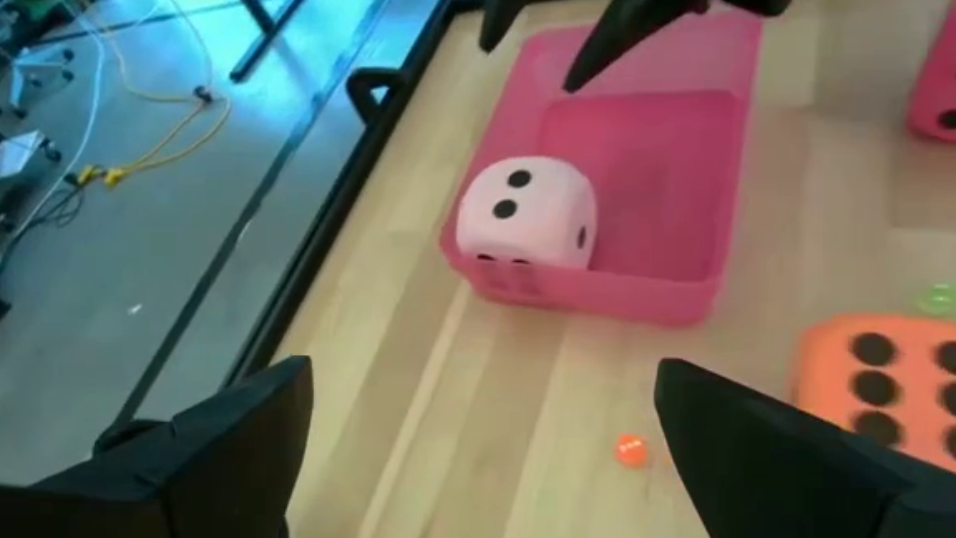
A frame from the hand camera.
### If I push the orange die at x=877, y=376 from its left side, will it move toward the centre or away from the centre of the photo?
Away from the centre.

### Knock the pink die at x=526, y=210 into the orange die at x=877, y=376: which way does the orange die at x=877, y=376 go on camera, right or left?
Right.

### If the frame stays fixed, which way must the picture move to put the pink-red tray at x=648, y=130 in the centre, right or left?
Left.

### If you faced the camera, which of your ears, right or left, would be farther from the pink-red tray at x=648, y=130?
Right.

### If this scene were split into depth-ordered layers for compositing, would the layer for the pink die at x=526, y=210 sit above the layer for the orange die at x=877, y=376?
No.

